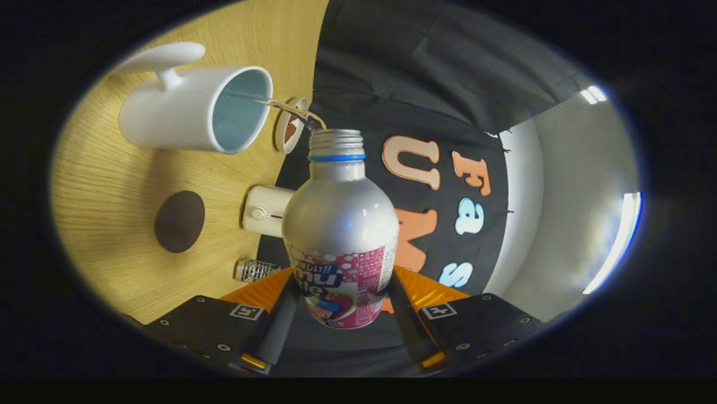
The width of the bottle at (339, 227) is 6.2 cm.
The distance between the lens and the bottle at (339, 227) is 9.2 cm.
